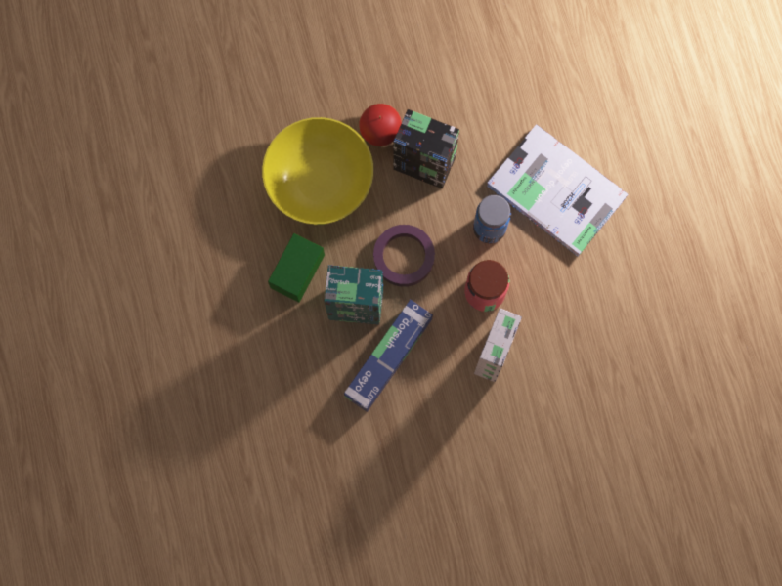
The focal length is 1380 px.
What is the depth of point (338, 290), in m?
2.297
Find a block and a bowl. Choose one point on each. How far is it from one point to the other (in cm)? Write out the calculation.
Block: at (296, 268), depth ≈ 241.5 cm
Bowl: at (318, 170), depth ≈ 250.8 cm
Difference in the image plane ≈ 18.2 cm
Depth difference = 250.8 - 241.5 = 9.3 cm
Distance = sqrt(difference in the image plane^2 + depth difference^2) = sqrt(18.2^2 + 9.3^2) = 20.4 cm
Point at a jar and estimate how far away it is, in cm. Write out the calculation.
Position in the image: (492, 219)
Opposite edges: (475, 214), (508, 224)
Size in the image = sqrt((508 - 475)^2 + (224 - 214)^2) = 34 px
Actual size ≈ 5.9 cm
Depth = focal length * actual size / size in the image = 1380 * 5.9 / 34 = 239.5 cm
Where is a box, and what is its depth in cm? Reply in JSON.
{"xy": [498, 345], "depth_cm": 227.0}
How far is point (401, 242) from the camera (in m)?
2.483
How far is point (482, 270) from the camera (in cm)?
236.4
